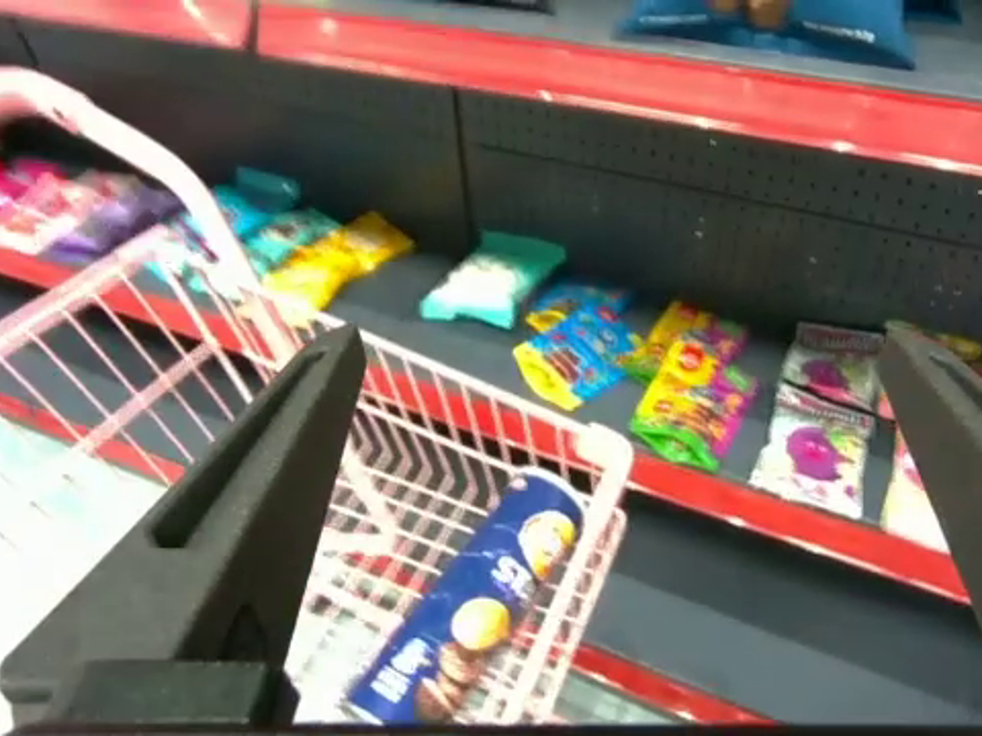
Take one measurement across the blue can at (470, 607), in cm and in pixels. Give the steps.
Actual size ≈ 6.0 cm
Opposite edges: (437, 582), (509, 637)
Size in pixels = sqrt((509 - 437)^2 + (637 - 582)^2) = 91 px
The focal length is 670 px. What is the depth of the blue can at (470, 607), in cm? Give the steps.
Distance = focal length * actual size / size in pixels = 670 * 6.0 / 91 = 44.2 cm
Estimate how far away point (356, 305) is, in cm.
86.4
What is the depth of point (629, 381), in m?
0.77
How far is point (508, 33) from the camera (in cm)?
49.2
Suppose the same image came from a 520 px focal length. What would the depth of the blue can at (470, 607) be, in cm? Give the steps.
Distance = focal length * actual size / size in pixels = 520 * 6.0 / 91 = 34.3 cm
